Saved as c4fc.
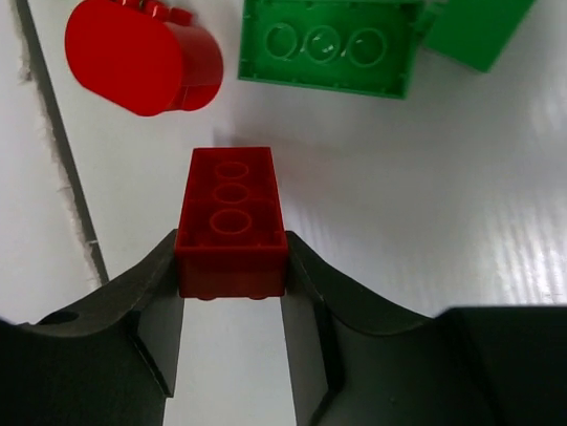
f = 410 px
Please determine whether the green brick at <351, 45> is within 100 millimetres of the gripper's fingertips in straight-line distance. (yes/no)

yes

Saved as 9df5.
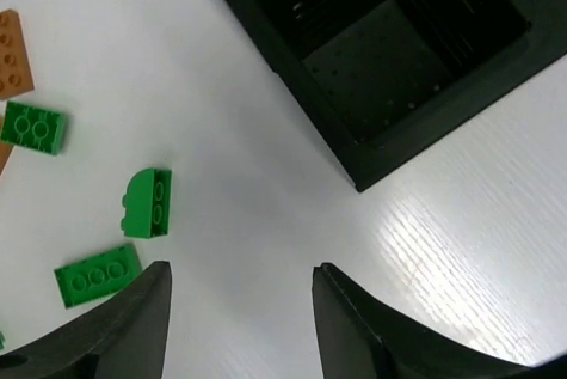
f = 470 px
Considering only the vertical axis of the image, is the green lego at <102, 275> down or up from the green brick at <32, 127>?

down

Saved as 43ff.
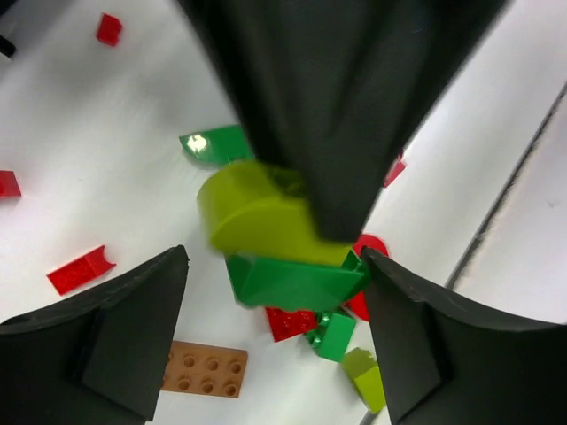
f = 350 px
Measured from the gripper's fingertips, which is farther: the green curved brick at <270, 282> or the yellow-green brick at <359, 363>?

the yellow-green brick

